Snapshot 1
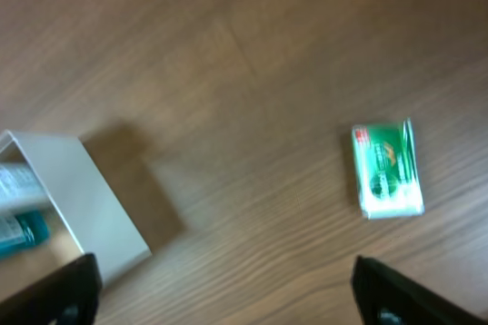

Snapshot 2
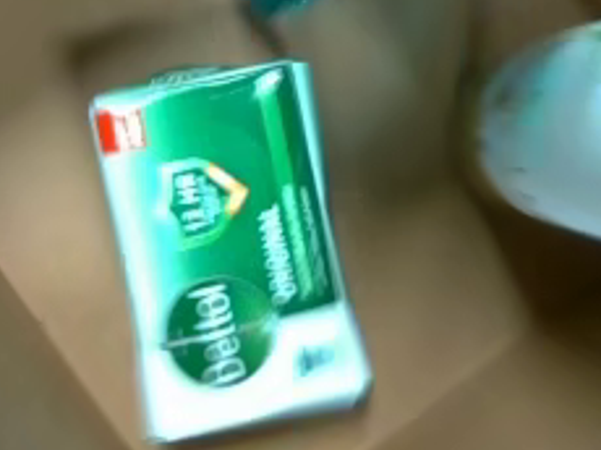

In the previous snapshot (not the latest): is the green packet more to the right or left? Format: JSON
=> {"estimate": "right"}
